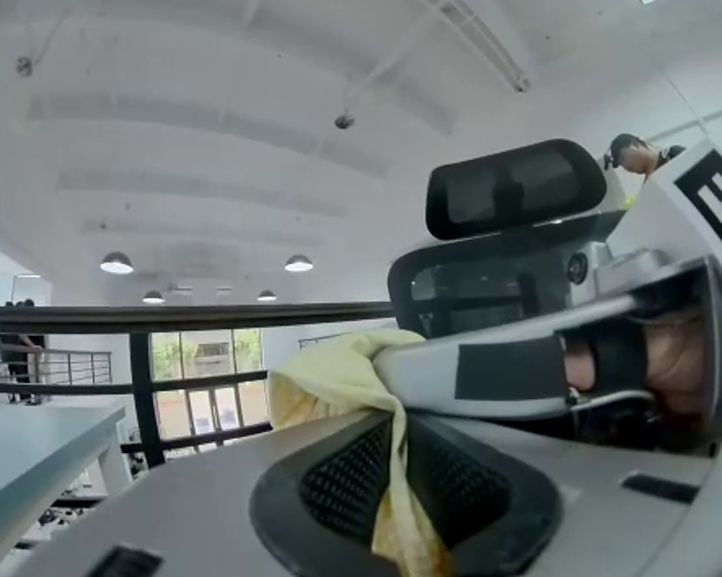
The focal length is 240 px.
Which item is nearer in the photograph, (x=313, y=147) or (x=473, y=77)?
(x=473, y=77)

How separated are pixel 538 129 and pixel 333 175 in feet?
10.673

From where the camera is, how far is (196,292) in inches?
230.56

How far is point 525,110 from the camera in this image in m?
2.128

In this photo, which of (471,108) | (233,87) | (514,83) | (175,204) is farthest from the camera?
(175,204)

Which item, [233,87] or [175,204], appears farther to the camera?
[175,204]

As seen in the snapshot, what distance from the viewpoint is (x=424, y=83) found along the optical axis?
2404 millimetres

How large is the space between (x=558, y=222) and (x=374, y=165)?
13.866 feet

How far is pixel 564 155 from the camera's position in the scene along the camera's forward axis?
0.342 meters

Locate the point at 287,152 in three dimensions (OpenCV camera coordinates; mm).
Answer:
(-1168, -2089, 3493)

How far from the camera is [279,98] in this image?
259.2 cm

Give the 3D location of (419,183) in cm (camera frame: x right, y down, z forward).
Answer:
(90.7, -168.5, 364.7)

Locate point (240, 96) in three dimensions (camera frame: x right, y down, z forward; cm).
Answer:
(-154.3, -232.9, 246.1)

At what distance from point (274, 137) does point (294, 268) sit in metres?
2.236

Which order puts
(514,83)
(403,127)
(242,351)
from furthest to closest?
(242,351) > (403,127) > (514,83)

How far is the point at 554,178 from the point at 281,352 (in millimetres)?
7941

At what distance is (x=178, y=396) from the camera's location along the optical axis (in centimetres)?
609.2

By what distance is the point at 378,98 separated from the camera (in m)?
2.453

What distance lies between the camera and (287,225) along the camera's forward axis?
5431mm

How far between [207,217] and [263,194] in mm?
1291

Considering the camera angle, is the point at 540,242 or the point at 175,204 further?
the point at 175,204

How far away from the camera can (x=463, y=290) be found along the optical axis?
408 millimetres

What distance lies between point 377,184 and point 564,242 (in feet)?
15.080
